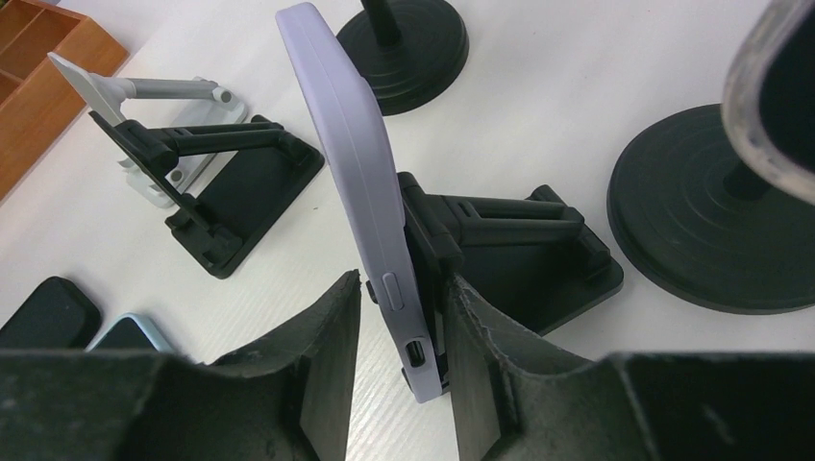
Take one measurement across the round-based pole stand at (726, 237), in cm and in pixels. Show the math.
Physical size ≈ 10.8 cm
Endpoints: (634, 140), (793, 309)
Size in pixels = √((793 - 634)² + (309 - 140)²) = 232 px
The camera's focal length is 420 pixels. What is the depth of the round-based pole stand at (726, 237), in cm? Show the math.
Distance from the camera = focal length × physical size / size in pixels = 420 × 10.8 / 232 = 19.6 cm
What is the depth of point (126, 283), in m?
0.311
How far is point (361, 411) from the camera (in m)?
0.223
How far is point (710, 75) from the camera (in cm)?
24.6
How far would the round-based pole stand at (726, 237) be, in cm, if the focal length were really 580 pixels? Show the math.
Distance from the camera = focal length × physical size / size in pixels = 580 × 10.8 / 232 = 27.0 cm
